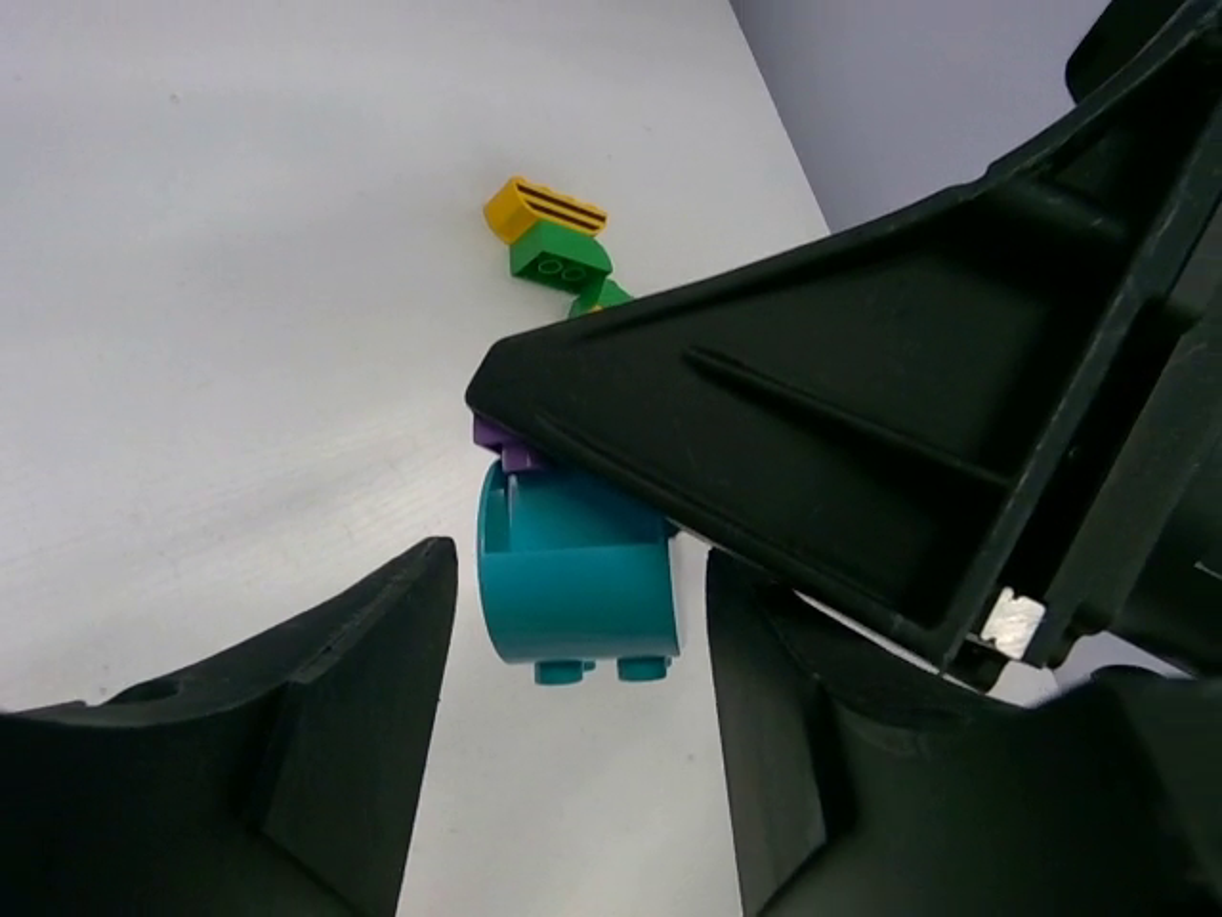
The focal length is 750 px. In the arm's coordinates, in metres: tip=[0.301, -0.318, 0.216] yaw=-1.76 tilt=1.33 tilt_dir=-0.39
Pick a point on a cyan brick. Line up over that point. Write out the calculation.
Cyan brick: pixel (573, 593)
Going straight down, the gripper lands at: (576, 555)
Offset right in the image ~ -0.016 m
Offset up in the image ~ -0.014 m
Image right, in the arm's axes = (cos(yaw), sin(yaw)) = (cos(-1.76), sin(-1.76)) = (-0.188, -0.982)
Image up, in the arm's axes = (-sin(yaw), cos(yaw)) = (0.982, -0.188)
Move = offset right * image right + offset up * image up = -0.016 * (-0.188, -0.982) + (-0.014) * (0.982, -0.188) = (-0.011, 0.018) m
Goal = tip + move = (0.301, -0.318) + (-0.011, 0.018) = (0.290, -0.300) m
Distance to move = sqrt((-0.011)**2 + 0.018**2) = 0.021 m
Already lined up (within 0.02 m)? 0.021 >= 0.02, so no
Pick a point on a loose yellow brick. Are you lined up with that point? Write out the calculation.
Loose yellow brick: pixel (545, 205)
Going straight down, the gripper lands at: (576, 555)
Offset right in the image ~ 0.085 m (as if seen from straight overhead; perspective puts the point's pixel left of the landing spot)
Offset up in the image ~ 0.234 m
Image right, in the arm's axes = (cos(yaw), sin(yaw)) = (cos(-1.76), sin(-1.76)) = (-0.188, -0.982)
Image up, in the arm's axes = (-sin(yaw), cos(yaw)) = (0.982, -0.188)
Move = offset right * image right + offset up * image up = 0.085 * (-0.188, -0.982) + 0.234 * (0.982, -0.188) = (0.214, -0.127) m
Goal = tip + move = (0.301, -0.318) + (0.214, -0.127) = (0.515, -0.445) m
Distance to move = sqrt(0.214**2 + (-0.127)**2) = 0.249 m
Lined up (within 0.02 m)? 0.249 >= 0.02, so no
